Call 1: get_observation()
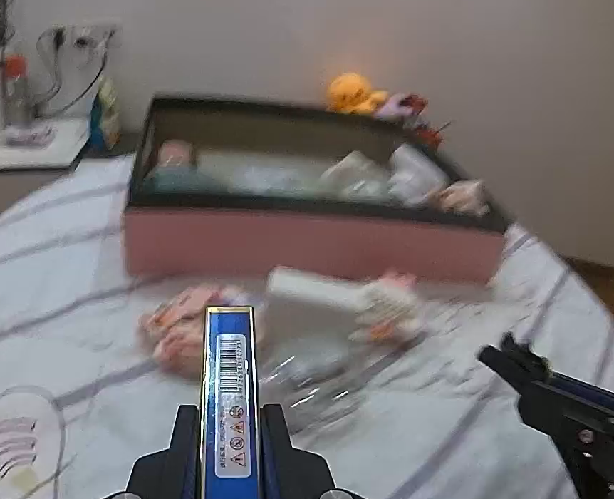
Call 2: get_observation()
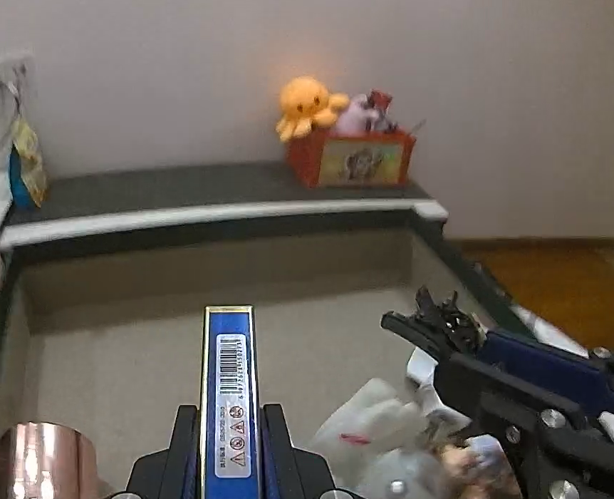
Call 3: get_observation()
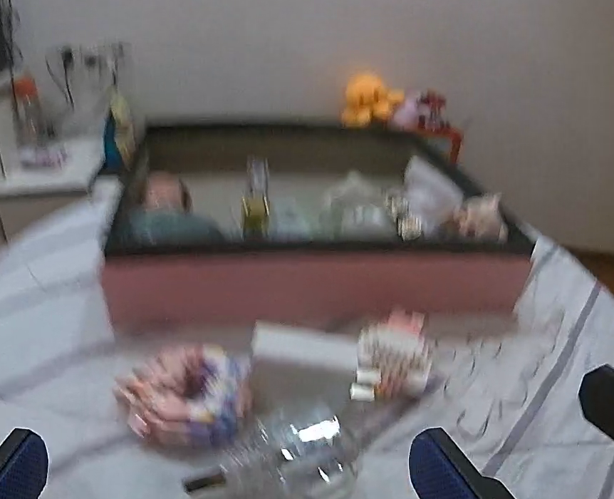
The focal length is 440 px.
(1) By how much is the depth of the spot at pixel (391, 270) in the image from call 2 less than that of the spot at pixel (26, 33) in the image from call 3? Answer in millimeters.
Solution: 750 mm
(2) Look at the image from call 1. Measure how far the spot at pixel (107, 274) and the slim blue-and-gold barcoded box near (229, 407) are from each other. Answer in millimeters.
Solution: Approx. 182 mm
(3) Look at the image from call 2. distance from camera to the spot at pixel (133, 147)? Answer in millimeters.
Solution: Approx. 1169 mm
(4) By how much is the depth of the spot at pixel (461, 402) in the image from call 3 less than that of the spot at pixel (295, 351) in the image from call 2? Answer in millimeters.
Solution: 38 mm
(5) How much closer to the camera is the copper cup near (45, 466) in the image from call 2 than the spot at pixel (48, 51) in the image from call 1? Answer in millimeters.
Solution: 1010 mm
